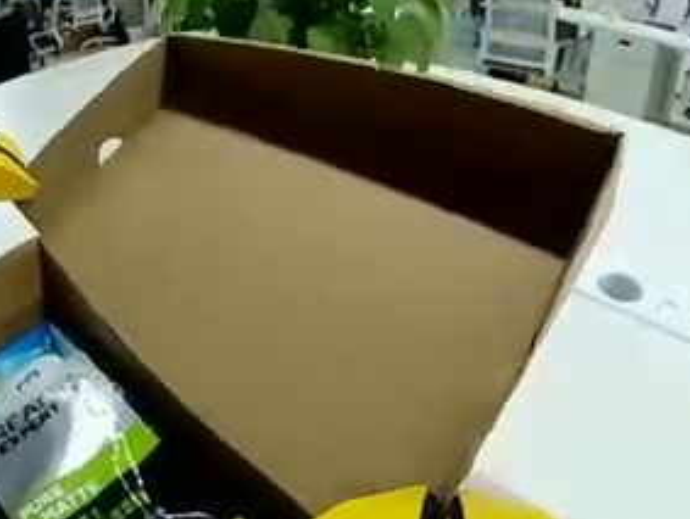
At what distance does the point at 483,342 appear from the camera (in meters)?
0.17

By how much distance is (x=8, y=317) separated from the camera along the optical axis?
29.3cm

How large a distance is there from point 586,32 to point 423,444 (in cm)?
339.6

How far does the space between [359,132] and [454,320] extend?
108 millimetres

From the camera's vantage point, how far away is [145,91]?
0.31 meters

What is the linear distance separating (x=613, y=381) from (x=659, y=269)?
17.4cm

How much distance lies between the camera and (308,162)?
0.24 meters

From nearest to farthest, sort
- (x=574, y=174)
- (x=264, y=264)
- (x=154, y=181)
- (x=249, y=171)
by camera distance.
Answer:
(x=574, y=174) → (x=264, y=264) → (x=249, y=171) → (x=154, y=181)

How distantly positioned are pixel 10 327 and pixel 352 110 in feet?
0.87

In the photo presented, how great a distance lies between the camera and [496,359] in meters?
0.17

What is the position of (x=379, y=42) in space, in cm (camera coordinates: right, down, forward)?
(3.4, -25.5, 56.9)

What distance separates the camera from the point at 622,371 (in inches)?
12.29

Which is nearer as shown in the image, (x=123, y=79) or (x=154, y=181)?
(x=154, y=181)

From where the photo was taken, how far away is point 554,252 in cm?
17.9

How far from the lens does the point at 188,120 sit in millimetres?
299

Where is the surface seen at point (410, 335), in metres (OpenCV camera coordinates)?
(0.023, 0.027, 0.180)

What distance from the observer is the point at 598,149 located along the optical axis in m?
0.17

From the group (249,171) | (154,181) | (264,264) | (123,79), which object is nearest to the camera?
(264,264)

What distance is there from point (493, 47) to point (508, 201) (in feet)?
10.46

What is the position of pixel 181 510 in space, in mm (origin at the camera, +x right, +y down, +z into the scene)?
(-65, 93, 172)

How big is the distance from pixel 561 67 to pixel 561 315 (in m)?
3.12

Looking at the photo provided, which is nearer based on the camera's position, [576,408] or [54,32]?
[576,408]
